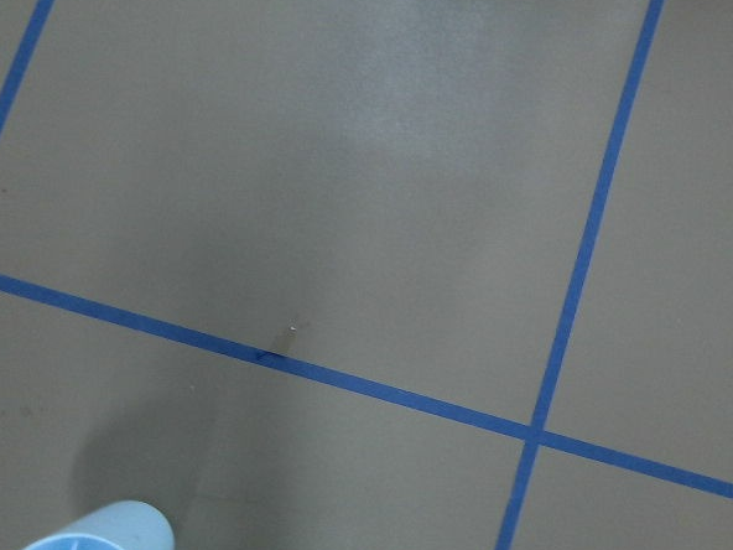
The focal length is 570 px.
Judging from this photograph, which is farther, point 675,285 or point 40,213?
point 675,285

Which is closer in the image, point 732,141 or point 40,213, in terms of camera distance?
point 40,213

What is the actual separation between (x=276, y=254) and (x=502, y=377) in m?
0.172

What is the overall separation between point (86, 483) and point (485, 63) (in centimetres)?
38.1

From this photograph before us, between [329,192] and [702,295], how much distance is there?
0.884ft

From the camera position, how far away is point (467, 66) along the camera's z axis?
0.390m

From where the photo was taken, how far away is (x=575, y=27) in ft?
1.300

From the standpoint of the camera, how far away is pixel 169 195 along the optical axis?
0.375m

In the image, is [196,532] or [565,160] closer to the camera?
[196,532]

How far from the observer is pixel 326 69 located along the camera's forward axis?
1.260 feet

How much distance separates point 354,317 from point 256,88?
166 millimetres

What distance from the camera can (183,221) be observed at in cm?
37.5

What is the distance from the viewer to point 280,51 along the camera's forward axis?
0.383 metres

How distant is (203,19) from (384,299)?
222 mm

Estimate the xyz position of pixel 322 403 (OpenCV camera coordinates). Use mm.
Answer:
(-29, 84, 377)

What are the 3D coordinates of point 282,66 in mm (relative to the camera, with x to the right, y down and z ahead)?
(-56, -140, 382)

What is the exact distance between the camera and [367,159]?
0.384 metres

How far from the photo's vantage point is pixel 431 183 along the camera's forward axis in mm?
386

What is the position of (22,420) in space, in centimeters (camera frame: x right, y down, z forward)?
(-21.7, 9.2, 36.4)

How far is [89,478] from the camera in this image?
366 mm

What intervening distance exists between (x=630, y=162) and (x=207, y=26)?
0.304 meters
